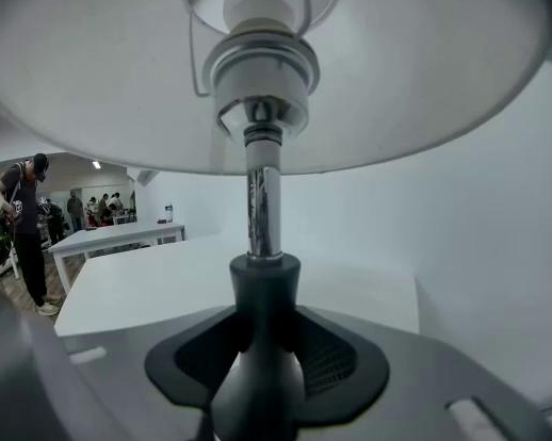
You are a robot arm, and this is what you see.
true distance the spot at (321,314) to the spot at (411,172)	14 inches
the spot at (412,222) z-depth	11 inches
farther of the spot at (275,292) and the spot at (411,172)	the spot at (411,172)
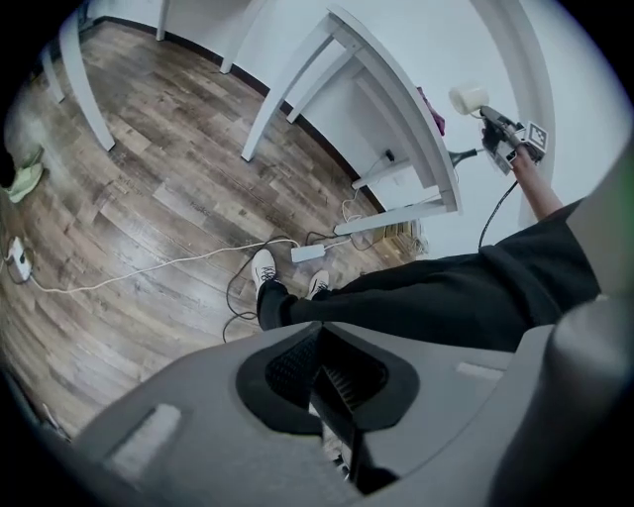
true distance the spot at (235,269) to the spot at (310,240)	18 inches
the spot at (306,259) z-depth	34 inches
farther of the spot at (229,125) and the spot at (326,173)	the spot at (326,173)
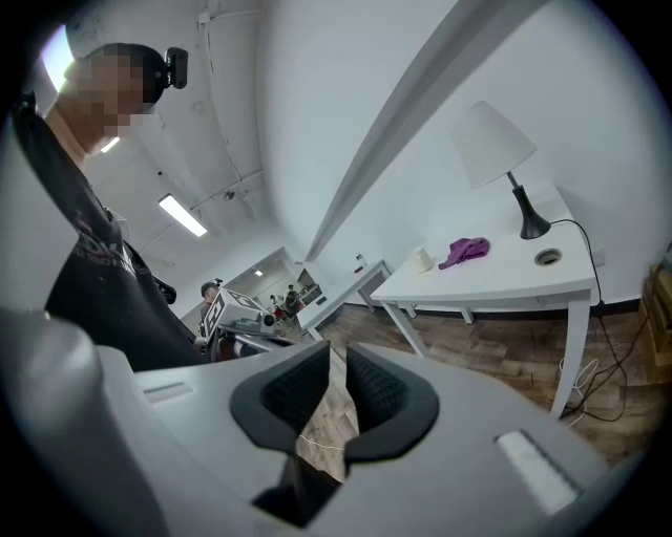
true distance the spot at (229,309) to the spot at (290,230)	125 inches
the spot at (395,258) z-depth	55 inches
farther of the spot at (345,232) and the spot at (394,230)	the spot at (345,232)
